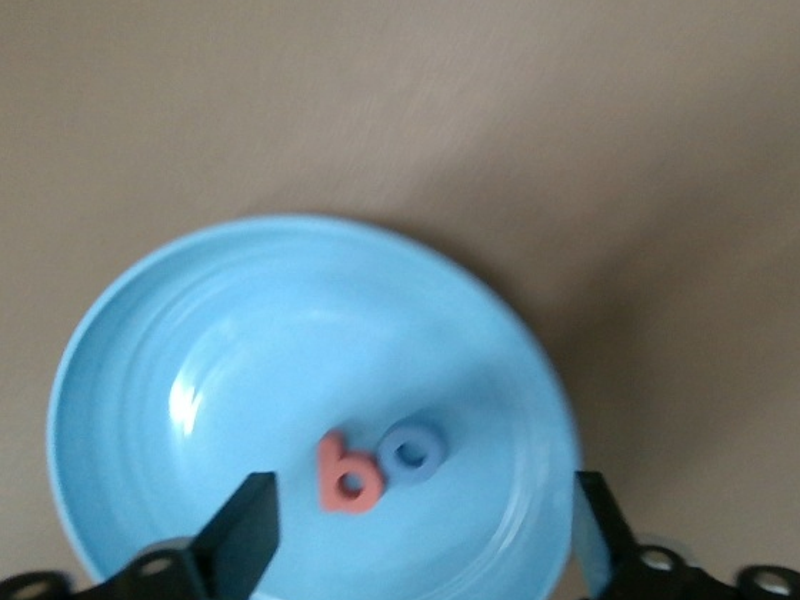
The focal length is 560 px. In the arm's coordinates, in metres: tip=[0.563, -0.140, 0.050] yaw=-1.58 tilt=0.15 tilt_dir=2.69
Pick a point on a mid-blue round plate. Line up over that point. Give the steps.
Mid-blue round plate: at (173, 345)
Spot straight below the gripper: (443, 412)
Gap right in the image ≈ -0.103 m
Gap up in the image ≈ 0.028 m
Image right, in the arm's axes = (cos(yaw), sin(yaw)) = (cos(-1.58), sin(-1.58)) = (-0.009, -1.000)
Image up, in the arm's axes = (-sin(yaw), cos(yaw)) = (1.000, -0.009)
Move = gap right × image right + gap up × image up = -0.103 × (-0.009, -1.000) + 0.028 × (1.000, -0.009) = (0.029, 0.103) m
Goal = tip + move = (0.563, -0.140) + (0.029, 0.103) = (0.592, -0.037) m
Length of the move = √(0.029² + 0.103²) = 0.107 m
Lined up to begin with (within 0.02 m)? 0.107 ≥ 0.02, so no
